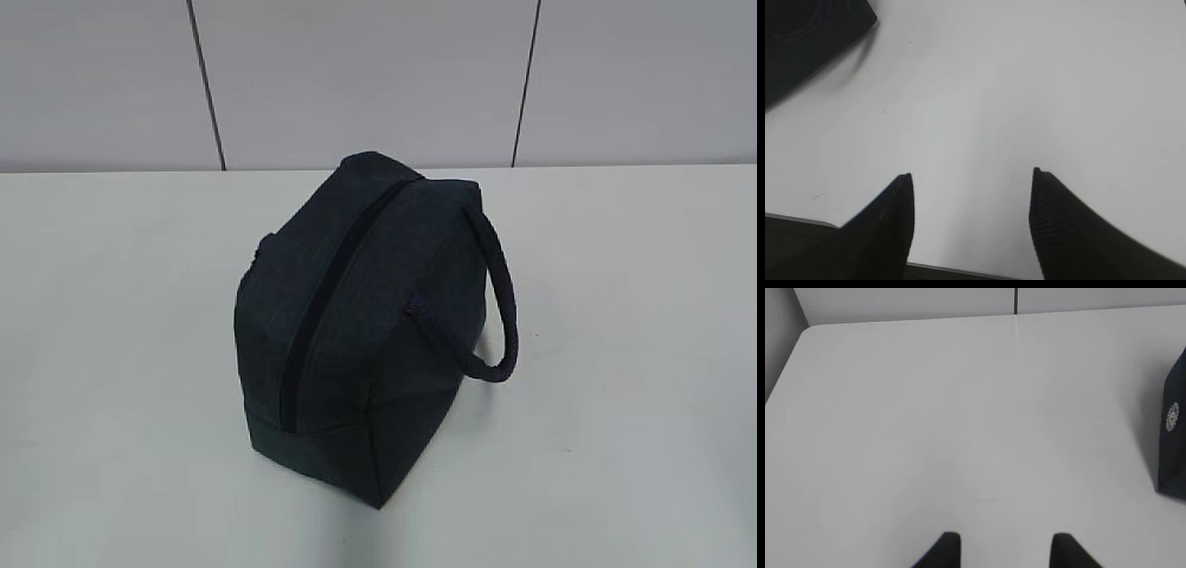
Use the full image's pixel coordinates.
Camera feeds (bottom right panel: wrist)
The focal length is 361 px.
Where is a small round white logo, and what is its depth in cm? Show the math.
Position in the image: (1172, 415)
Edge pixels: (1168, 431), (1175, 402)
Apparent size = sqrt((1175 - 1168)^2 + (431 - 402)^2) = 30 px
True size ≈ 3.5 cm
Distance from the camera = focal length * true size / apparent size = 361 * 3.5 / 30 = 42.1 cm
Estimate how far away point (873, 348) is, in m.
0.62
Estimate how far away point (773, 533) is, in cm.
38.5
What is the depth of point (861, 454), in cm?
45.9
